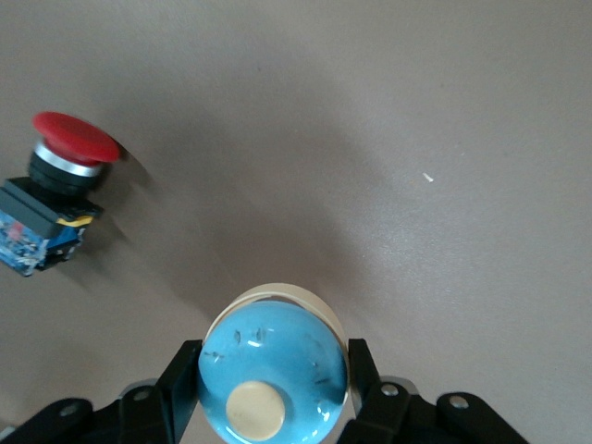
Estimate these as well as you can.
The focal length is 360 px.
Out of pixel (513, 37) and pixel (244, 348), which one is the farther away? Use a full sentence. Depth comparison of pixel (513, 37) and pixel (244, 348): the farther is pixel (513, 37).
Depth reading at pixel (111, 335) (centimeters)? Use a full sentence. Relative to the camera, pixel (111, 335) sits at a depth of 21.1 cm.
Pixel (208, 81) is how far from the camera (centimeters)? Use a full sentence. The distance between the lens and pixel (208, 81) is 18.5 cm.
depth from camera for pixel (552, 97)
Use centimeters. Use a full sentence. From the viewpoint of this photo, pixel (552, 97) is 17.6 cm away.
